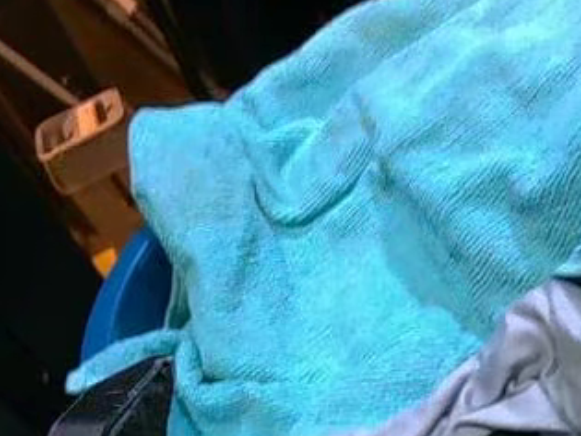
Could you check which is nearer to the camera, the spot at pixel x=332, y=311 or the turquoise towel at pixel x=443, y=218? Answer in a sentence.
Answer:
The turquoise towel at pixel x=443, y=218 is nearer the lens.
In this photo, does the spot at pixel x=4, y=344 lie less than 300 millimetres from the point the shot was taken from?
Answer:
No.
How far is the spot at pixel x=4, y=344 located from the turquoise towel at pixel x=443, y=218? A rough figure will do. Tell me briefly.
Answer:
Approximately 386 millimetres.
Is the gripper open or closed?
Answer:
It cannot be determined, because the gripper's jaws are not clearly visible.
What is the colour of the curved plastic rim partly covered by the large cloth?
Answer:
Dark blue
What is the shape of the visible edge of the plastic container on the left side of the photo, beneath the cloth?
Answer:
Curved, like an arc
